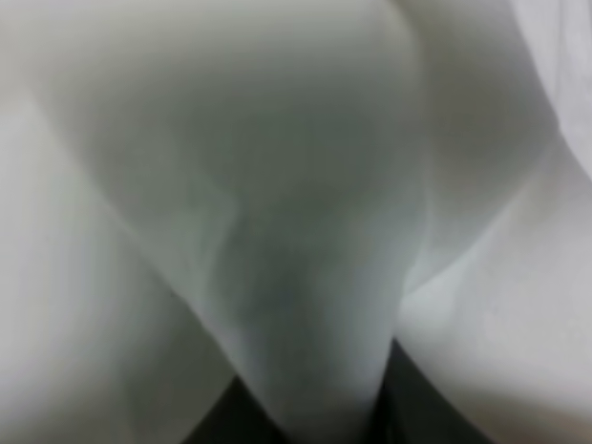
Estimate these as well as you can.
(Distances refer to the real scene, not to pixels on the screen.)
distance from the point at (442, 428) to the point at (488, 418) is roughly 11.7 centimeters
The point at (244, 430) lies at roughly 8.3 centimeters from the camera.
From the lens, the point at (488, 418) is about 18.7 centimeters away.
Between the point at (429, 355) and the point at (442, 428), the more distant from the lens is the point at (429, 355).
Of the point at (416, 349) and the point at (420, 413), the shallower in depth is the point at (420, 413).
